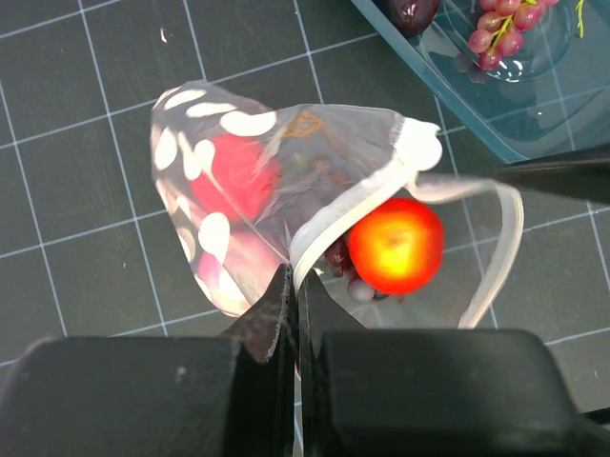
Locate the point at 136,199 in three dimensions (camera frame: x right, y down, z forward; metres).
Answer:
(-0.168, -0.031, 0.370)

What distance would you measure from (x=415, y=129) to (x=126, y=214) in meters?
0.31

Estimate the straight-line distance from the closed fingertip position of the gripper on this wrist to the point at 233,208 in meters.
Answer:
0.06

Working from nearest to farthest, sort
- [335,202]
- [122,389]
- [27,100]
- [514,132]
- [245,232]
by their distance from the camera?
1. [122,389]
2. [335,202]
3. [245,232]
4. [514,132]
5. [27,100]

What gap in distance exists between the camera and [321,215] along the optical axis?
129 mm

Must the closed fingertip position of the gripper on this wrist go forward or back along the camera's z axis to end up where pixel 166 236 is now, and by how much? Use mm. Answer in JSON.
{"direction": "forward", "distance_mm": 219}

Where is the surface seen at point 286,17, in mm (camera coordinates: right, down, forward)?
(-19, -205, 356)

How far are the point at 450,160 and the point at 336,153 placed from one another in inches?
8.81

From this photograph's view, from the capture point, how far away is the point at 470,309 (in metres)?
0.35

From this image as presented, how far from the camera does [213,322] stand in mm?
367

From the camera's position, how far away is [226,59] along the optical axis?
36.1 cm

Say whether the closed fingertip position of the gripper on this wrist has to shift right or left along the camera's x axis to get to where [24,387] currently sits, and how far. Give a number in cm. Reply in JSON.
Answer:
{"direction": "left", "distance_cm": 2.0}

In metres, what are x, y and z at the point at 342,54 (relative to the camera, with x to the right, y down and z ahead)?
(0.035, -0.167, 0.353)

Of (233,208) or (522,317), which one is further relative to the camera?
(522,317)

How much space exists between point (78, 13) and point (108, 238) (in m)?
0.23

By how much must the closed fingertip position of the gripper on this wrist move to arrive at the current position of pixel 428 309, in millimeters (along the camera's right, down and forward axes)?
(119, 57, 205)

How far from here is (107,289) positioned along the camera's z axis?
37.4cm

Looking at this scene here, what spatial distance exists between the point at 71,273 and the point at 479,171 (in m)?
0.41

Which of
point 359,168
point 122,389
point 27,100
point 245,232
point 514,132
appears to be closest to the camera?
point 122,389

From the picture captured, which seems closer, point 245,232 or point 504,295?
point 245,232

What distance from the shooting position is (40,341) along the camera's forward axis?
37.9 centimetres

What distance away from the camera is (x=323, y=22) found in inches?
13.94

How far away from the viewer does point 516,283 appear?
1.138 ft

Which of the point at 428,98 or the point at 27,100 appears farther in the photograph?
the point at 27,100

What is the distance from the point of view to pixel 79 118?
37.2cm

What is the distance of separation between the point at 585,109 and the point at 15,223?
1.852ft

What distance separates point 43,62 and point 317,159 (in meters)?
0.37
